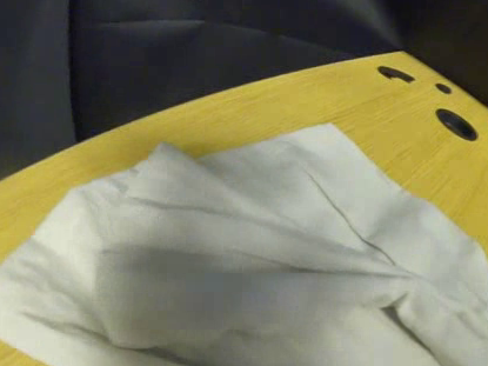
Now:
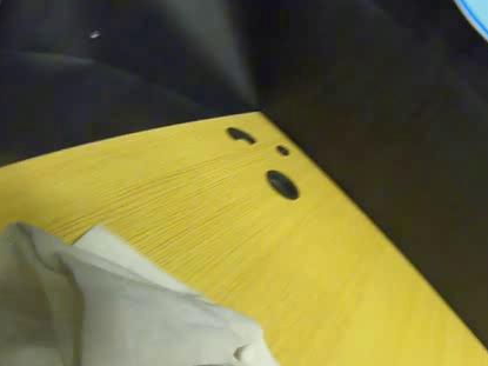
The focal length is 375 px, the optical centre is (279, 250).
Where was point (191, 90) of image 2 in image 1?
[322, 37]
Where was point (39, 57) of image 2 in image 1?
[146, 24]
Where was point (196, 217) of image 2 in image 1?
[379, 157]
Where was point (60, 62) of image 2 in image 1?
[172, 27]
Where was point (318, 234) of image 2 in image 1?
out of view
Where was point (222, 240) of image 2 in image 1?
[415, 183]
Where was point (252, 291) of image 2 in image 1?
[461, 241]
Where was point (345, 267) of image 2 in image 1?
out of view
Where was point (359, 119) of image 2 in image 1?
out of view
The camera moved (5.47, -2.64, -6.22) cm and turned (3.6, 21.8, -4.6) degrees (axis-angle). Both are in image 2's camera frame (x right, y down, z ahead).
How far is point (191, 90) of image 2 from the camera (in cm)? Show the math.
Match in image 1: (322, 37)
Lens distortion: too large to triangulate
Depth ≈ 54.2 cm
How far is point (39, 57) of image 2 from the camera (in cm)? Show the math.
Match in image 1: (146, 24)
Lens distortion: too large to triangulate
Depth ≈ 40.4 cm
